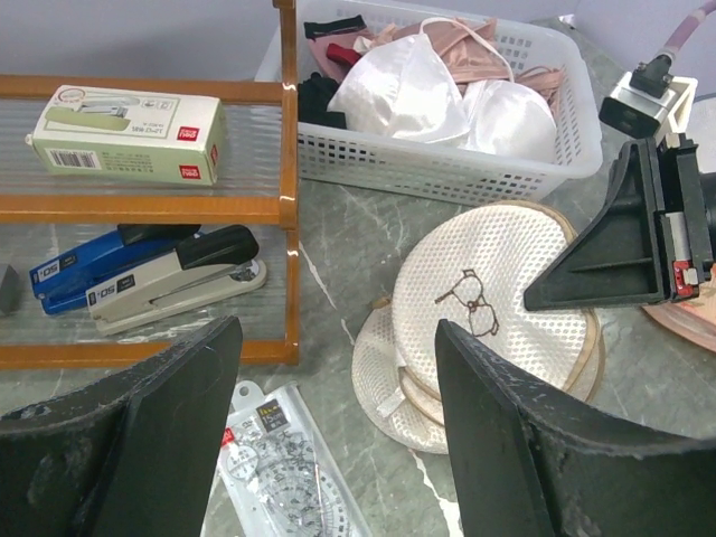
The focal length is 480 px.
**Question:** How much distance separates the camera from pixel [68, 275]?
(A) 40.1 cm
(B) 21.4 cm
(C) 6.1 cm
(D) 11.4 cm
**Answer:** (A)

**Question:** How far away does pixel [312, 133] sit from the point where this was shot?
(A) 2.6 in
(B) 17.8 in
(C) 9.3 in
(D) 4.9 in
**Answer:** (B)

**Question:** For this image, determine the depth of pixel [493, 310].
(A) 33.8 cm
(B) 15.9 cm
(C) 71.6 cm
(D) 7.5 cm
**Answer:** (A)

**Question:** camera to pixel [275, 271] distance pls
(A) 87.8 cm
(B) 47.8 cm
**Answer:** (B)

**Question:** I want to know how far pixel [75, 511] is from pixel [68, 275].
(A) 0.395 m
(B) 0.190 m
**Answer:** (A)

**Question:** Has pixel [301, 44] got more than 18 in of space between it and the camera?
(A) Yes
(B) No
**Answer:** (A)

